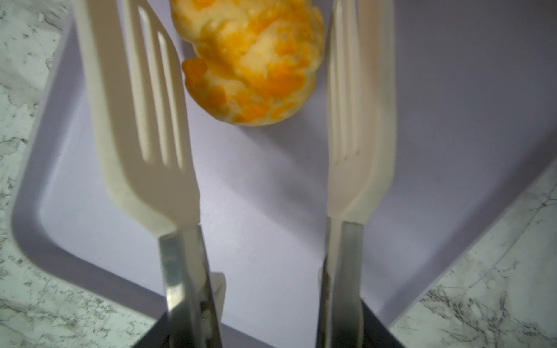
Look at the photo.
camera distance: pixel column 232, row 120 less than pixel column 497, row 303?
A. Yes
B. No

A

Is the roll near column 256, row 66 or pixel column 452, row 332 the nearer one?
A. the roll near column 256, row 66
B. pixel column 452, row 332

A

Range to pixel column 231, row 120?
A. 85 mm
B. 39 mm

A

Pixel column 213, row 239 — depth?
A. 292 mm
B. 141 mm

B

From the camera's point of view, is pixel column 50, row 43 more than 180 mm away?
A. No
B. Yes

A

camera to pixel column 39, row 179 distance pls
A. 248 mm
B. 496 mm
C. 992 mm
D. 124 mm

D

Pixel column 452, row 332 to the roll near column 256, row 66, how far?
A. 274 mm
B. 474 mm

A

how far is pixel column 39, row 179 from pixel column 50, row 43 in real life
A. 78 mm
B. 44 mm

A

